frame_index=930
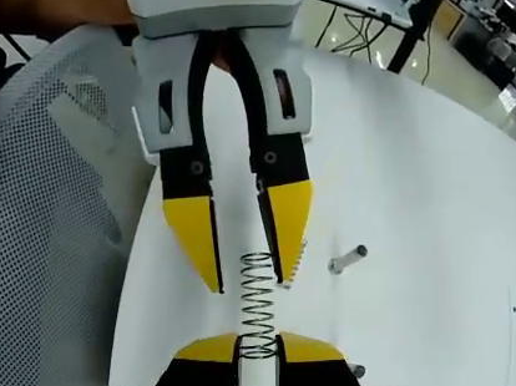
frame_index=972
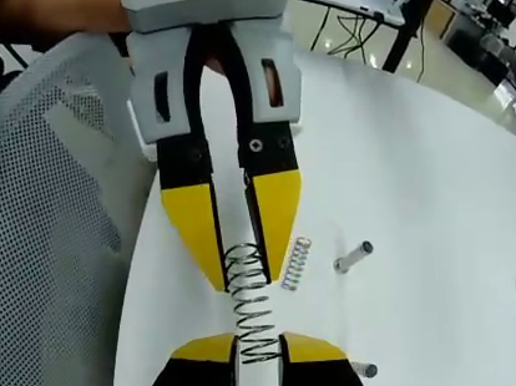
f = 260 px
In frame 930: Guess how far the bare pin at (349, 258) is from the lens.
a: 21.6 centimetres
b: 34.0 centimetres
a
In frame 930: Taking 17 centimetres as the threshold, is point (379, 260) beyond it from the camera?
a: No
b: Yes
b
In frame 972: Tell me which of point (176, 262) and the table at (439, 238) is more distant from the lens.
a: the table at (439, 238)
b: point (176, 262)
a
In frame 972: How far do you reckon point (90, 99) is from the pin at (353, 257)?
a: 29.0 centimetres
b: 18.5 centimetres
a
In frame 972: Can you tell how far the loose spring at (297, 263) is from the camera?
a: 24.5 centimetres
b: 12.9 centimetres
a
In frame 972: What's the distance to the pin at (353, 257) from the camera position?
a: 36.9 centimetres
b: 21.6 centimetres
b
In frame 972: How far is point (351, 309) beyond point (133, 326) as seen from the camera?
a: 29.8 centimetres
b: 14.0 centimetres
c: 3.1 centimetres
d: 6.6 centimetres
c
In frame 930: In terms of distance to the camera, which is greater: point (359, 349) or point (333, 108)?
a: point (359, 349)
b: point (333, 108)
b
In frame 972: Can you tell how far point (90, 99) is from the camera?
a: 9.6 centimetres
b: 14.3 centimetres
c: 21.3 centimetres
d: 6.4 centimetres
c
